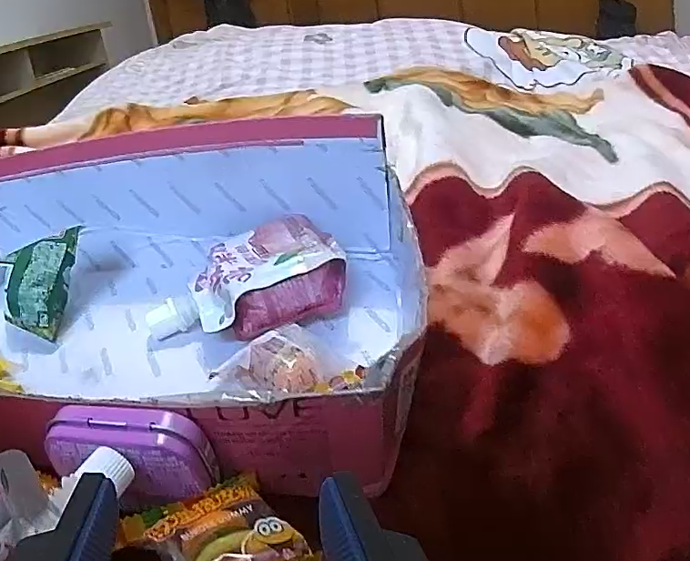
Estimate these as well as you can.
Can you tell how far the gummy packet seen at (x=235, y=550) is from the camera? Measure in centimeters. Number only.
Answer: 14.6
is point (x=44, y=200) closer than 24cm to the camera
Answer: Nope.
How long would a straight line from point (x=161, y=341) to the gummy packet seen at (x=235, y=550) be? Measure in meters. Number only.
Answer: 0.148
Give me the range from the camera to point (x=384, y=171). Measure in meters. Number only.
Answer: 0.291
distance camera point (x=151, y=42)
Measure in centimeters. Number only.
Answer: 322.2
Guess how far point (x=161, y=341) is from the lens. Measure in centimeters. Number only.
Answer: 27.2
